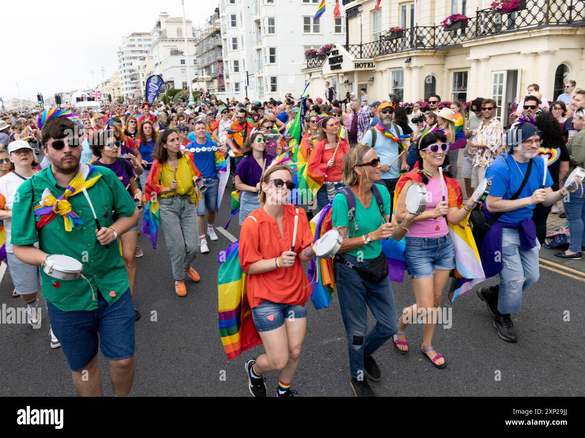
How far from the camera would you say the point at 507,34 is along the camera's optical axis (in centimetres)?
1527

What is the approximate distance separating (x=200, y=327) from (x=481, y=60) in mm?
16390

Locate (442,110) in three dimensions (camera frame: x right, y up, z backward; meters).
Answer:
(2.46, 1.79, -7.32)

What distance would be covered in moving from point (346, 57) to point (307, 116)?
18.1 meters

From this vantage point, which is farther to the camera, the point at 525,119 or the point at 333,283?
the point at 525,119

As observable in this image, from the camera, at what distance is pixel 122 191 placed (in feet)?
10.5

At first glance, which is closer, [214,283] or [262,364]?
[262,364]

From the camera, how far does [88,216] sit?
294 cm

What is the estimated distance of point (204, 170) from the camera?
751cm

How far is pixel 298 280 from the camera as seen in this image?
131 inches

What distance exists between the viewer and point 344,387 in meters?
3.79

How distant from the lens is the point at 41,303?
5942 millimetres

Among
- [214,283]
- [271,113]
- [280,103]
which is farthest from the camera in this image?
[280,103]

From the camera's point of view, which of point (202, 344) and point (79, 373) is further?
point (202, 344)

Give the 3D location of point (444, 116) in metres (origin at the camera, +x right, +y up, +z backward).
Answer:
(2.47, 1.67, -7.23)

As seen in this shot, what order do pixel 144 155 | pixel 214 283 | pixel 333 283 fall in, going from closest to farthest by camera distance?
pixel 333 283 → pixel 214 283 → pixel 144 155

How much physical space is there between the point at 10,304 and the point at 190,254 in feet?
7.99

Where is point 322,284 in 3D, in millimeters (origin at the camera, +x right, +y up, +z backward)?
(251, -544, -3670)

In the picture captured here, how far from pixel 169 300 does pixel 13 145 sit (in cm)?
252

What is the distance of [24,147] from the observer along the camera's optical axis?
4.79 meters

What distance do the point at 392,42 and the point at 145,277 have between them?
21234 mm

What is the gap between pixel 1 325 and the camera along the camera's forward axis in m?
5.34

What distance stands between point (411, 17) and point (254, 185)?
68.2 feet
